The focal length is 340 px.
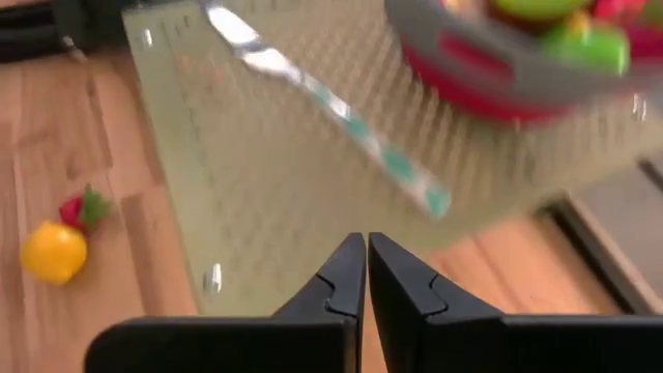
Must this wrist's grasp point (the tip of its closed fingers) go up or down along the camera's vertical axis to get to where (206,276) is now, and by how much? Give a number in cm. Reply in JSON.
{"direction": "down", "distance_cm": 2.5}

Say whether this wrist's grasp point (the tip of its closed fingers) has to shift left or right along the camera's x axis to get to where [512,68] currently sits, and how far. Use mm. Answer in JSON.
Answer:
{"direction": "right", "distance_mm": 56}

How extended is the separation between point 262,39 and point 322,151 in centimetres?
9.7

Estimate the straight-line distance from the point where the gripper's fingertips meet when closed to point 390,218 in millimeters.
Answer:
73

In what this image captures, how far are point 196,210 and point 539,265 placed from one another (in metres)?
0.330

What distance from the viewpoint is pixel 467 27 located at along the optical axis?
0.424 ft

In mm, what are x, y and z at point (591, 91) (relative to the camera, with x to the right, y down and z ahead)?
(98, -37, 128)

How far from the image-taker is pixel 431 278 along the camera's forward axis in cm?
7.2

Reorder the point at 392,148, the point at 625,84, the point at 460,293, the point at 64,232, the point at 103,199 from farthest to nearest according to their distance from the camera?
the point at 103,199 > the point at 64,232 > the point at 392,148 > the point at 625,84 > the point at 460,293

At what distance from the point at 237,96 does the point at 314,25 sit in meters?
0.081

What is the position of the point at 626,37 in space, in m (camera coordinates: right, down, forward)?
(0.120, -0.062, 0.139)

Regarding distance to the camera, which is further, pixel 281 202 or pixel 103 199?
pixel 103 199

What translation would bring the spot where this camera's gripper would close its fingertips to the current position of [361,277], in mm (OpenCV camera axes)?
(-6, 1, -36)

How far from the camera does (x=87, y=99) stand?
0.376 metres

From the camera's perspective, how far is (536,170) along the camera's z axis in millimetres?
202

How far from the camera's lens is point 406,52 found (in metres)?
0.220

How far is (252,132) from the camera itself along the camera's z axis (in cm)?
19.7

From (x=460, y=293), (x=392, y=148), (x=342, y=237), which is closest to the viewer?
(x=460, y=293)

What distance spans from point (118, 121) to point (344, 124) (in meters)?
0.299

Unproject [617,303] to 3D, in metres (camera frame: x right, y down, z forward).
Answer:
(0.277, 0.116, 0.328)

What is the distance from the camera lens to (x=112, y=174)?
0.340m

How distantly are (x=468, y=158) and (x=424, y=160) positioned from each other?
2.8cm

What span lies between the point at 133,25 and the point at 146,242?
191 millimetres

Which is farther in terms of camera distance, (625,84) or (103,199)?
(103,199)

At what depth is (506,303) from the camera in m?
0.320

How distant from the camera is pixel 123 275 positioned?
0.300m

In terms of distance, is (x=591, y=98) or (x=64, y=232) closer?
(x=591, y=98)
